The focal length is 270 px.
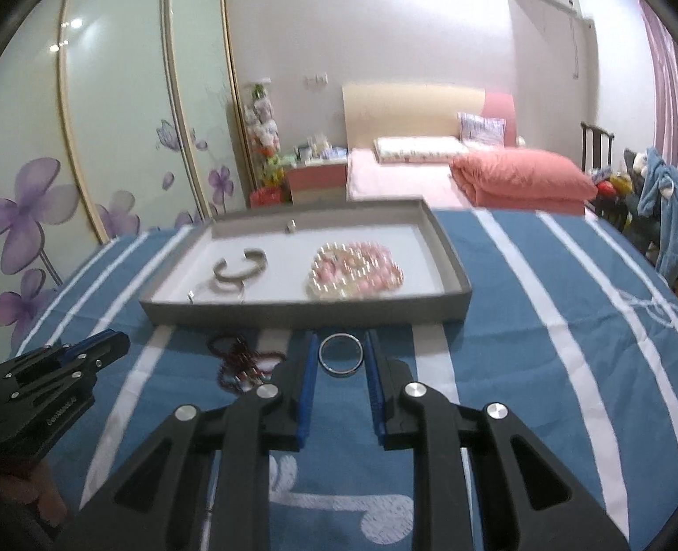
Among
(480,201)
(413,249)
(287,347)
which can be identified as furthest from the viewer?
(480,201)

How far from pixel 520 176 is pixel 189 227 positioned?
1.199m

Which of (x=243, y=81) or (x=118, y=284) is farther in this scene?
(x=243, y=81)

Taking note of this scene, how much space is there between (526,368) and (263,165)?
223.8 cm

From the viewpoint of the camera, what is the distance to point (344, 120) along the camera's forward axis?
191.9 cm

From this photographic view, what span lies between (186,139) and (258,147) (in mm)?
752

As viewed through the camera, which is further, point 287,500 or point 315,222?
point 315,222

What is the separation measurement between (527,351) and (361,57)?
225.8 cm

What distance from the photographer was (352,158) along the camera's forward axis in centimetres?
185.8

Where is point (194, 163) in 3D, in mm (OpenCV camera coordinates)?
(-858, -662, 1348)

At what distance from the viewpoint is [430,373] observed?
181mm

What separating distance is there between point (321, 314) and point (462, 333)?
11.8 centimetres

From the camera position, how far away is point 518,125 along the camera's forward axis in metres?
1.738

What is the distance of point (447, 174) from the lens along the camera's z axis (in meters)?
1.440

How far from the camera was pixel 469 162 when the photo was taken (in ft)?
3.697

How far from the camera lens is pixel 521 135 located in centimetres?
178.8

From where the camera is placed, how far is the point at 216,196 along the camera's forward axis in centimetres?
166.4

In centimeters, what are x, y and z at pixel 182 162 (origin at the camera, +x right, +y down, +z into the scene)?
(-91.1, -65.4, 128.4)

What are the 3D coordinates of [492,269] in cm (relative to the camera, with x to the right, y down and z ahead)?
(17.1, -0.7, 26.9)

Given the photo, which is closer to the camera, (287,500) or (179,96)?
(287,500)

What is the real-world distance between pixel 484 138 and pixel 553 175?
3.438 ft

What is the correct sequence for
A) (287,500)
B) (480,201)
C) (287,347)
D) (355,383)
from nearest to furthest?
1. (287,500)
2. (355,383)
3. (287,347)
4. (480,201)

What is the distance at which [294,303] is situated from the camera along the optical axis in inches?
8.20
